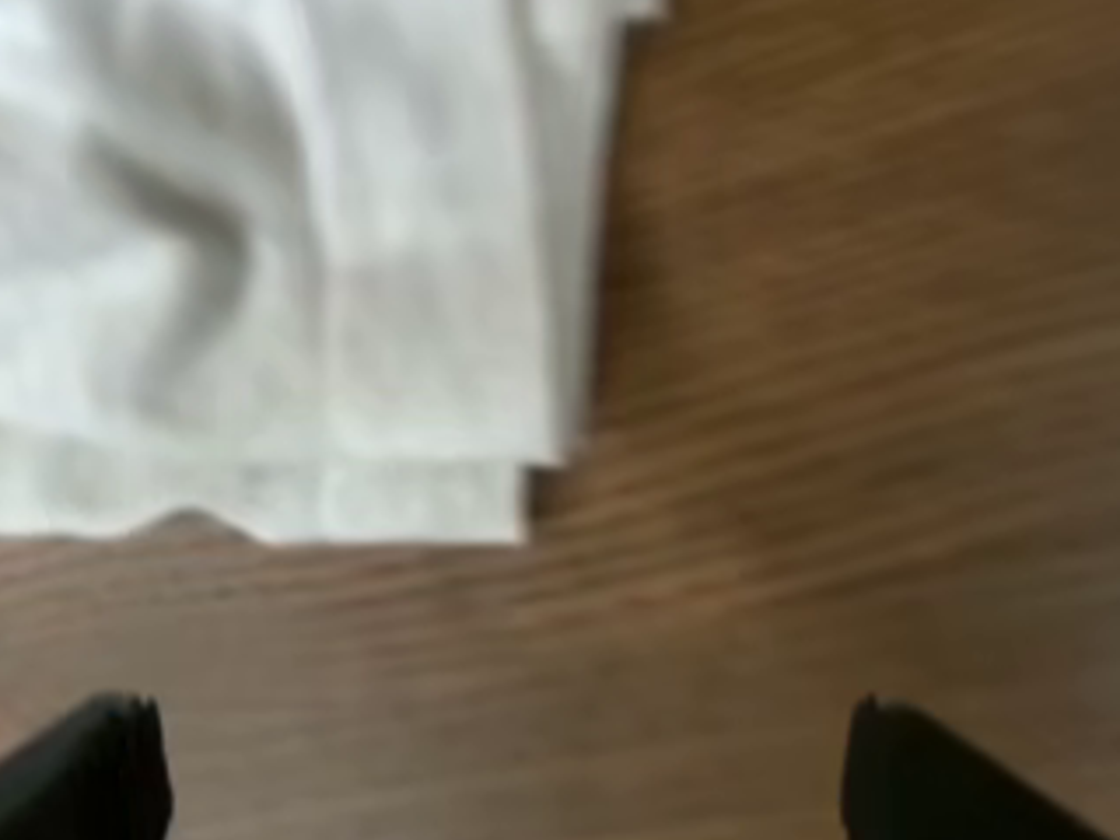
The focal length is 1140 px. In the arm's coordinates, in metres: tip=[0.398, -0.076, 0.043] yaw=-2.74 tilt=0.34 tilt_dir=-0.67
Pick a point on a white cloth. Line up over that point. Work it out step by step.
White cloth: at (5, 54)
Spot straight below the gripper: (574, 548)
Error right in the picture ≈ -0.078 m
Error up in the picture ≈ 0.065 m
Picture right, in the arm's axes = (cos(yaw), sin(yaw)) = (cos(-2.74), sin(-2.74)) = (-0.920, -0.391)
Picture up, in the arm's axes = (-sin(yaw), cos(yaw)) = (0.391, -0.920)
Move = error right × picture right + error up × picture up = -0.078 × (-0.920, -0.391) + 0.065 × (0.391, -0.920) = (0.097, -0.029) m
Goal = tip + move = (0.398, -0.076) + (0.097, -0.029) = (0.495, -0.105) m
Length of the move = √(0.097² + (-0.029)²) = 0.101 m
Lined up before the move (within 0.02 m)? 0.101 ≥ 0.02, so no
